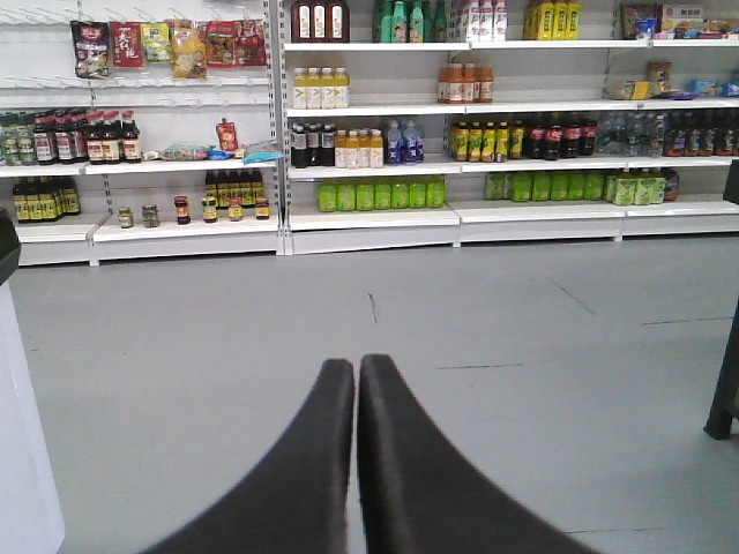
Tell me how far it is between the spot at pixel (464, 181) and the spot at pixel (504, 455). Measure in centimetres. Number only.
198.3
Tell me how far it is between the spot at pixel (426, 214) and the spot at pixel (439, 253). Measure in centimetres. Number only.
24.5
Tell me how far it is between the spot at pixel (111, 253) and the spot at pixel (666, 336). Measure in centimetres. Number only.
236.5
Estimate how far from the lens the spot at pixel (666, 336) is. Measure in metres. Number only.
2.052
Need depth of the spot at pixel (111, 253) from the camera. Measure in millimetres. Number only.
2700
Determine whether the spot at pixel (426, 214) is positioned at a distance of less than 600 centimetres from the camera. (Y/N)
Y
